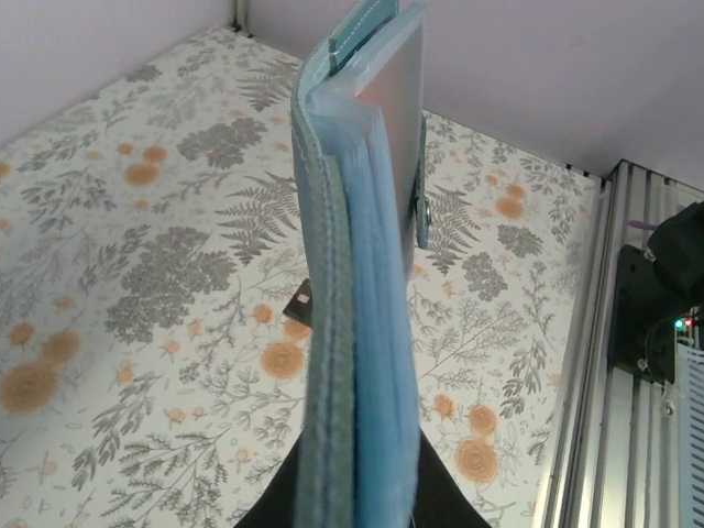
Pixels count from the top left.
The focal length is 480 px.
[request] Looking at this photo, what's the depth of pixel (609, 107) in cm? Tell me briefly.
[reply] Approximately 72.8 cm.
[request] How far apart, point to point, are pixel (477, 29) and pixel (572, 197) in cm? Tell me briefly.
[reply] Roughly 29.7 cm.
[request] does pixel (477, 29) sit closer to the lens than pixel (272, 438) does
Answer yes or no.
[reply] No
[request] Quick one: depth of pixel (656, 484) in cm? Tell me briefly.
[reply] Maybe 44.3 cm.
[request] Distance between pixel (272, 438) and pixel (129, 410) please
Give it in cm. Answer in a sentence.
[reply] I'd say 12.6 cm.
